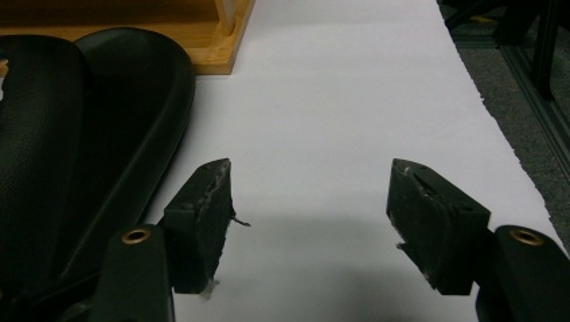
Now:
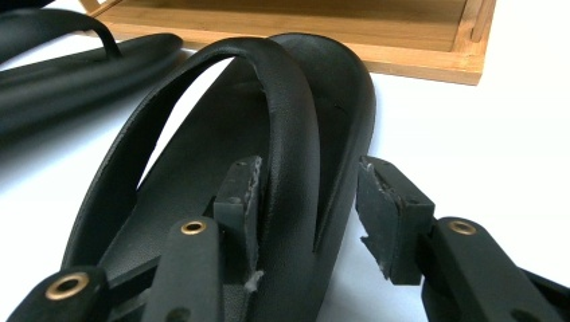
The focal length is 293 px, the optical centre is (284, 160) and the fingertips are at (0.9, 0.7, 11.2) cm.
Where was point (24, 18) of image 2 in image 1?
out of view
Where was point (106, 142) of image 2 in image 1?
out of view
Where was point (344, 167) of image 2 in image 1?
[54, 189]
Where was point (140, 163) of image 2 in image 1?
out of view
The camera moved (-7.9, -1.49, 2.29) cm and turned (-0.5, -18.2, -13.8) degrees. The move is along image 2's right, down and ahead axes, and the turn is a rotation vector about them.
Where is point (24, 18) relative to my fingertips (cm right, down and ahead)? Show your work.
Match in image 1: out of view, so can't triangulate
Depth by eye ≈ 18.5 cm
Right of the camera ≈ -16.5 cm
Down from the camera ≈ -9.1 cm
From the fingertips = (right, down, depth) − fingertips = (-16.5, -9.1, 18.5) − (0.9, 0.7, 11.2) = (-17.4, -9.8, 7.3) cm
Between the fingers? no
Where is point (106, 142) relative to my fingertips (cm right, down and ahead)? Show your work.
Match in image 1: out of view, so can't triangulate
Depth by eye ≈ 22.1 cm
Right of the camera = (x − centre x) × depth / focal length = (106 − 284) × 22.1 / 293 = -13.4 cm
Down from the camera = (y − centre y) × depth / focal length = (142 − 160) × 22.1 / 293 = -1.4 cm
From the fingertips = (right, down, depth) − fingertips = (-13.4, -1.4, 22.1) − (0.9, 0.7, 11.2) = (-14.3, -2.1, 10.9) cm
Between the fingers? no
